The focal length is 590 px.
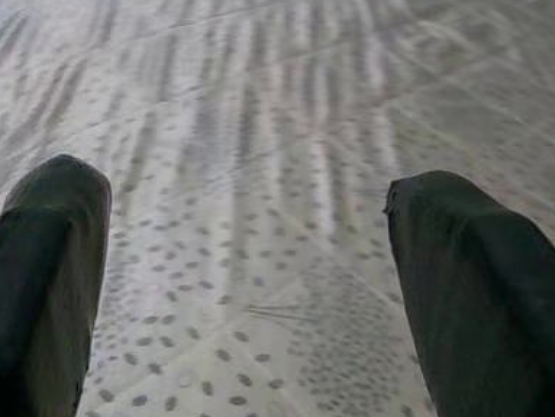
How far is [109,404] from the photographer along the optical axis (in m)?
0.306

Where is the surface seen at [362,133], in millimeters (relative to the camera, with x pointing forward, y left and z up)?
(529, -74, 66)

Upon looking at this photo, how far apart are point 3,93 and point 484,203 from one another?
0.455 metres

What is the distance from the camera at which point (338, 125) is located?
529mm

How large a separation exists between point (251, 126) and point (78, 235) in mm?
428

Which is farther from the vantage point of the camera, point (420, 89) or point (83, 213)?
point (420, 89)

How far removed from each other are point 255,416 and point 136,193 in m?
0.174

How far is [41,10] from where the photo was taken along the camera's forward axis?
21.75 inches

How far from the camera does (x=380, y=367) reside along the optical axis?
0.365 m

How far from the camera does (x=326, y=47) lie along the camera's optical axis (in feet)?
2.057

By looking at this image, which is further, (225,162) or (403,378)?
(225,162)

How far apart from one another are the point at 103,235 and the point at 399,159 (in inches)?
17.39

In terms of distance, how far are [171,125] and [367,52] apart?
262 millimetres

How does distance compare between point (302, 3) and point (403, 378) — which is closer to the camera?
point (403, 378)

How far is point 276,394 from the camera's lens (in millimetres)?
335

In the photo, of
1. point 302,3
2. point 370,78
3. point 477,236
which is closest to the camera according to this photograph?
point 477,236

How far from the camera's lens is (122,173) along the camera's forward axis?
0.423 m

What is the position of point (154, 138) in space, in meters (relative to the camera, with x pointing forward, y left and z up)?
(0.459, 0.098, 0.055)

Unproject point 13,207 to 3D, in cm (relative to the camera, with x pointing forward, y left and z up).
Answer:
(7.7, 3.6, 0.0)

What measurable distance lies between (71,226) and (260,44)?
1.808 ft

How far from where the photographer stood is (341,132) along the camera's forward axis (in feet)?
1.716

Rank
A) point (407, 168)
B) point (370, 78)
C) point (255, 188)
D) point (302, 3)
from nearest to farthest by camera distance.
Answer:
1. point (255, 188)
2. point (407, 168)
3. point (370, 78)
4. point (302, 3)

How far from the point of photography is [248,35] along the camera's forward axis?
0.607m
